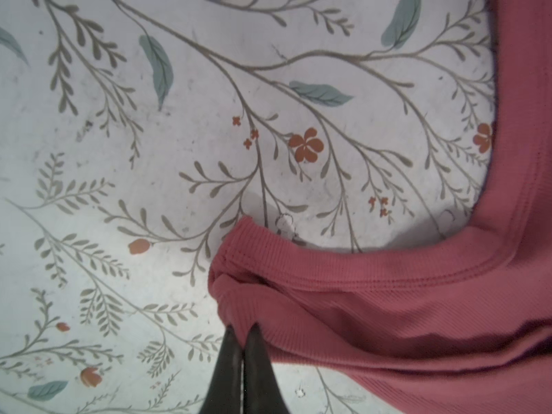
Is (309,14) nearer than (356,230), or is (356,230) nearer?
(309,14)

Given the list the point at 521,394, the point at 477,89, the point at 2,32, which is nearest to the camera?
the point at 2,32

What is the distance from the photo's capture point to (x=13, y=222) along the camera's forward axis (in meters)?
0.095

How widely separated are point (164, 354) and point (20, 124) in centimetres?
12.7

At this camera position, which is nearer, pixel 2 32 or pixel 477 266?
pixel 2 32

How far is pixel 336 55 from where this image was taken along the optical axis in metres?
0.107

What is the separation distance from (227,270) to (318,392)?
0.097 meters

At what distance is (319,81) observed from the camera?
108 millimetres

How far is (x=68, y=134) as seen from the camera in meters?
0.093

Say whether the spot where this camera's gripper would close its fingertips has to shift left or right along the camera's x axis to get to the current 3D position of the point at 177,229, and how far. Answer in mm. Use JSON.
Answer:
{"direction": "left", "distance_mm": 36}

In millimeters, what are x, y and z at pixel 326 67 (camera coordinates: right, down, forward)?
(22, -59, 108)

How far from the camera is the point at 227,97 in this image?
102 millimetres

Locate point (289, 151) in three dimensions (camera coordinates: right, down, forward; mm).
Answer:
(6, -25, 113)

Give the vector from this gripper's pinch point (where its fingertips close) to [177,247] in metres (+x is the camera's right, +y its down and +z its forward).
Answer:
(-0.037, -0.031, 0.019)

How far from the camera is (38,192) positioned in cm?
9.5

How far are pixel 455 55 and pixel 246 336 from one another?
0.479ft

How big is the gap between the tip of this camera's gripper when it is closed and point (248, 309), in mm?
10

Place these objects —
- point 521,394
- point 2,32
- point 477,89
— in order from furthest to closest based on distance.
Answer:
point 521,394 > point 477,89 > point 2,32

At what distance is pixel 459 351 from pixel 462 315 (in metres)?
0.023

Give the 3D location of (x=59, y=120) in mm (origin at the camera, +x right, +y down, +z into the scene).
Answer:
(-96, -36, 91)

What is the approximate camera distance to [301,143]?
11.3 centimetres

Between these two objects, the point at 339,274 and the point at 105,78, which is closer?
the point at 105,78

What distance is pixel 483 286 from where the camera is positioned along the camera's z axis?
0.449ft

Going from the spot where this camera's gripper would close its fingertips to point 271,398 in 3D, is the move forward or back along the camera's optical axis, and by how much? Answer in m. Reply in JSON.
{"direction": "back", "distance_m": 0.034}

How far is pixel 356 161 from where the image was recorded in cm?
11.9

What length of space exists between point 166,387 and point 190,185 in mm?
112

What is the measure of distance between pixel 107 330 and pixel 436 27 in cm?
21.2
